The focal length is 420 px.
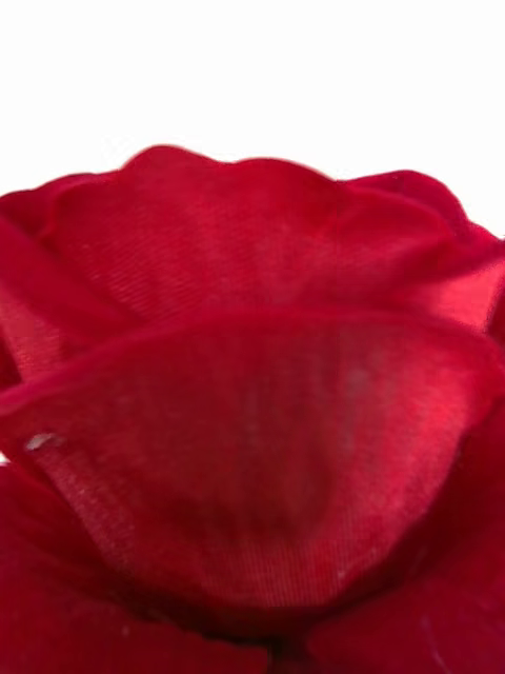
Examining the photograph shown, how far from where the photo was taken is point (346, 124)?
112mm

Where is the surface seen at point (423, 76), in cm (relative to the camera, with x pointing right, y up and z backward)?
(4.6, 6.9, -10.8)

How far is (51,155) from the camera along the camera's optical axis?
0.420ft

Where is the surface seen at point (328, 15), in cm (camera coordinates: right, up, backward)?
(2.2, 8.6, -10.9)

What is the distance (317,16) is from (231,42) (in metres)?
0.024

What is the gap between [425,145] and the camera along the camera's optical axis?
0.361ft

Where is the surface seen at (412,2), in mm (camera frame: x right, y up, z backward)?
(43, 87, -106)

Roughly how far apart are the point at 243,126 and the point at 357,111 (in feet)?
0.103

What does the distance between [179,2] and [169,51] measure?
0.013 meters

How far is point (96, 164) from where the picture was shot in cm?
12.6

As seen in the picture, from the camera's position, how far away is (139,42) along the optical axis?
11.9cm

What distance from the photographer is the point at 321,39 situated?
0.363ft

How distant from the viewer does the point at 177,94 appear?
0.119m

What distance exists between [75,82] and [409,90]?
9.7 cm

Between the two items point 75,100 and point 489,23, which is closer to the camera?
point 489,23

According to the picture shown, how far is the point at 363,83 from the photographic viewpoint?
110mm

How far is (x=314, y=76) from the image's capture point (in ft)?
0.368
